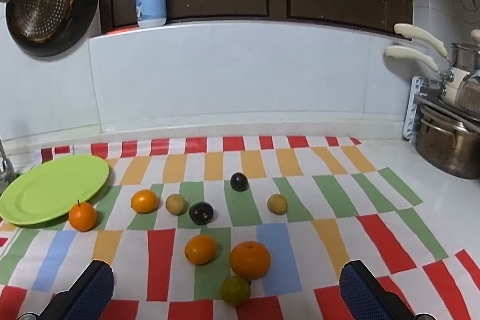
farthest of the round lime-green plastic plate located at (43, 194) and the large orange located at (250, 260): round lime-green plastic plate
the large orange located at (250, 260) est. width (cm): 4.0
